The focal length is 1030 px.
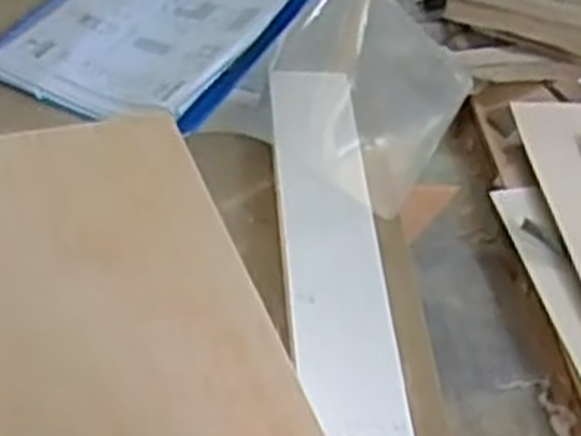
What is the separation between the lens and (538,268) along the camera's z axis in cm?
193.1

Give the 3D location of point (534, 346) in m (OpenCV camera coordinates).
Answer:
(0.452, 0.241, 1.935)

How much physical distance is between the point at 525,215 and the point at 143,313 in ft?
4.98

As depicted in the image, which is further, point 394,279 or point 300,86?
point 300,86

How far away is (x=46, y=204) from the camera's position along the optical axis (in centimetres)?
63.7

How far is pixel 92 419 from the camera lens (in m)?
0.54

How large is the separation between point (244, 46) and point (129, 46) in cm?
12.3

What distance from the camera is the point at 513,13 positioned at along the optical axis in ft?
8.77

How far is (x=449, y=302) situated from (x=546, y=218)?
0.28m

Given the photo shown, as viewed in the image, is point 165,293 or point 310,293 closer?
point 165,293

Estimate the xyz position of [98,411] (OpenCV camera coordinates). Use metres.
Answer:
(-0.103, 0.104, 0.539)

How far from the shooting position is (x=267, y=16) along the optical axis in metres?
1.06

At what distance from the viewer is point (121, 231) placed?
0.63 meters

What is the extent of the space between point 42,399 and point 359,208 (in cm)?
42.6

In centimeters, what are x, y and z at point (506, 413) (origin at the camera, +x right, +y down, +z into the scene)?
(36.6, 33.2, 175.8)

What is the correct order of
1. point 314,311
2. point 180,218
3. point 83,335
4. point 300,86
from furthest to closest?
point 300,86
point 314,311
point 180,218
point 83,335

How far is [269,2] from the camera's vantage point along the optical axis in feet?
3.55

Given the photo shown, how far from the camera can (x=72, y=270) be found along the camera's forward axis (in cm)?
60.4

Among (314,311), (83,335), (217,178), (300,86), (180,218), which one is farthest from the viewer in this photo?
(300,86)

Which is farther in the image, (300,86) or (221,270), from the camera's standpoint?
(300,86)

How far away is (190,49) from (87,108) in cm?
13.9

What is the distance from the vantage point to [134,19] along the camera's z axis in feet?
3.56

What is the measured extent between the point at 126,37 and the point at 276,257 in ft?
1.10
